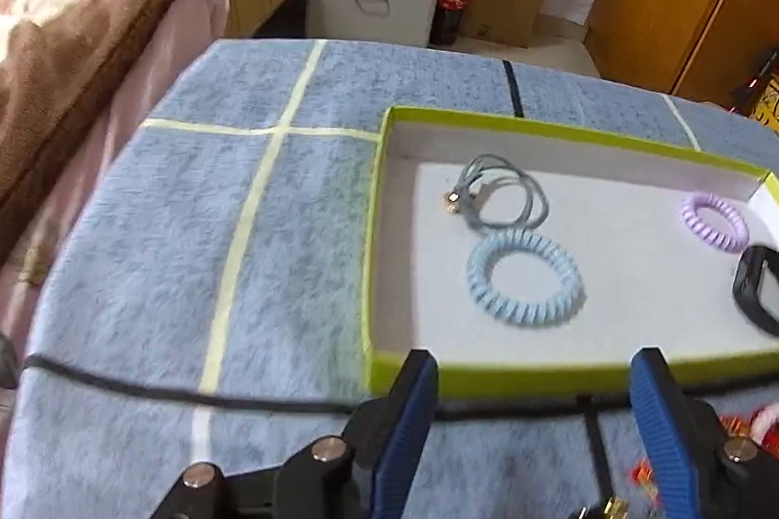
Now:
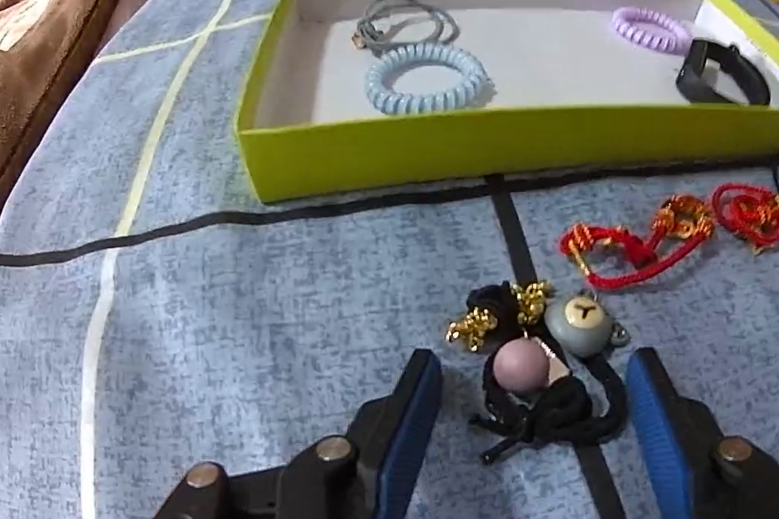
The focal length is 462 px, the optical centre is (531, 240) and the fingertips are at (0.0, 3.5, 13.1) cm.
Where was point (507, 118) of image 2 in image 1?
[604, 361]
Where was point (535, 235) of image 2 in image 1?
[615, 459]
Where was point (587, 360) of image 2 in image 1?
out of view
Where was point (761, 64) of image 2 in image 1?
out of view
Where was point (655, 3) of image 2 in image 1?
[721, 187]
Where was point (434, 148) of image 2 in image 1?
[538, 374]
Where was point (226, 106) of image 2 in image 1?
[314, 254]
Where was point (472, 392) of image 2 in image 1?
out of view
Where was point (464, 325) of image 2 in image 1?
out of view
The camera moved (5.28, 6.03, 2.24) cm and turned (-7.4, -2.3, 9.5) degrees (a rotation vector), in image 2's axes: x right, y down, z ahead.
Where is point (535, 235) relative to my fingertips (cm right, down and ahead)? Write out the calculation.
Match in image 1: (615, 459)
Lens distortion: too large to triangulate
Depth ≈ 15.8 cm
Right of the camera = (x - centre x) * depth / focal length = (535 - 531) * 15.8 / 462 = 0.1 cm
Down from the camera = (y - centre y) * depth / focal length = (235 - 240) * 15.8 / 462 = -0.2 cm
Offset = (right, down, depth) - fingertips = (0.1, -0.2, 15.8) - (0.0, 3.5, 13.1) = (0.1, -3.7, 2.7) cm
Between the fingers? no
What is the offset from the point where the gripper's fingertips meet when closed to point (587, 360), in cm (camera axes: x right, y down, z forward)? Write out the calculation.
Match in image 1: out of view, so can't triangulate
Depth ≈ 12.9 cm
Right of the camera = (x - centre x) * depth / focal length = (587 - 531) * 12.9 / 462 = 1.6 cm
Down from the camera = (y - centre y) * depth / focal length = (360 - 240) * 12.9 / 462 = 3.4 cm
Offset = (right, down, depth) - fingertips = (1.6, 3.4, 12.9) - (0.0, 3.5, 13.1) = (1.6, -0.1, -0.2) cm
Between the fingers? yes
